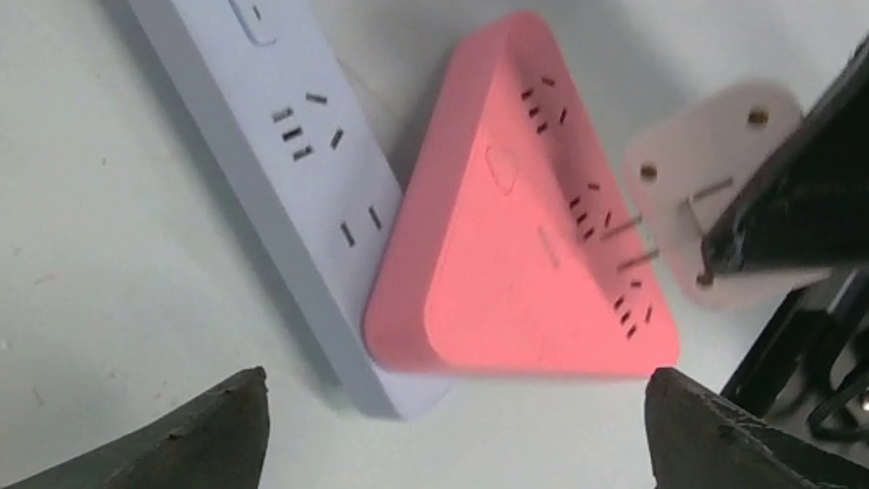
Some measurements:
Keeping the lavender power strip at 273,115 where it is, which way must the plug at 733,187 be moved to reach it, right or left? left
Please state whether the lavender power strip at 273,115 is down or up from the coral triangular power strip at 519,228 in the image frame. up
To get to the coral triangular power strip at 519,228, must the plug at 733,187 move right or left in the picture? left
